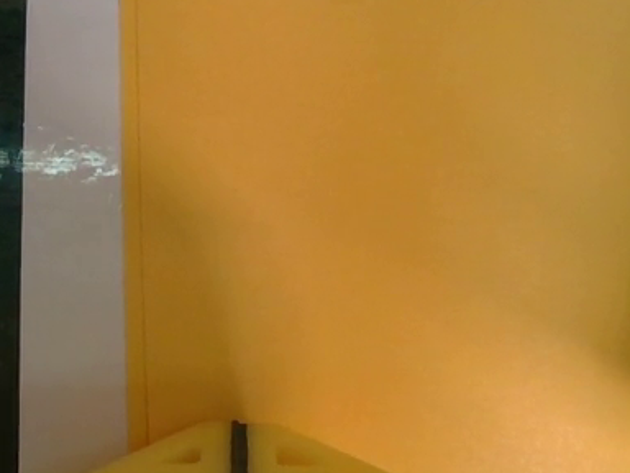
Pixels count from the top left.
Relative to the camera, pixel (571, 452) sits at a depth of 156 millimeters.
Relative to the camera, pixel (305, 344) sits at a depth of 98 millimeters.
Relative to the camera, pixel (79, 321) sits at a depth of 77 millimeters.
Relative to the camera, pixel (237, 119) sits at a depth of 85 millimeters.
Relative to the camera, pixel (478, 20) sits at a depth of 112 millimeters.
